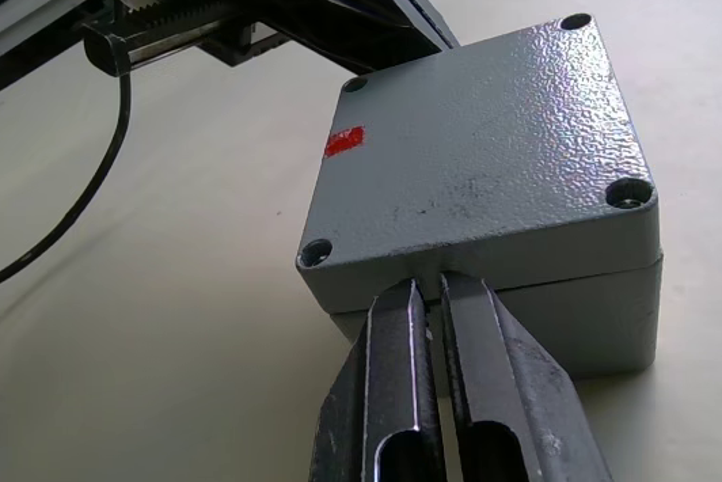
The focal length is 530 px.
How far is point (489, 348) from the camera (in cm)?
7.9
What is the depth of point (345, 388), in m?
0.075
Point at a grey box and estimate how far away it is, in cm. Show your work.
Location: (486, 160)
Edge pixels: (305, 277), (651, 179)
Size in the image = √((651 - 305)² + (277 - 179)²) = 360 px
Actual size ≈ 6.8 cm
Depth = focal length × actual size / size in the image = 530 × 6.8 / 360 = 10.0 cm
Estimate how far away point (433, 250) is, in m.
0.100
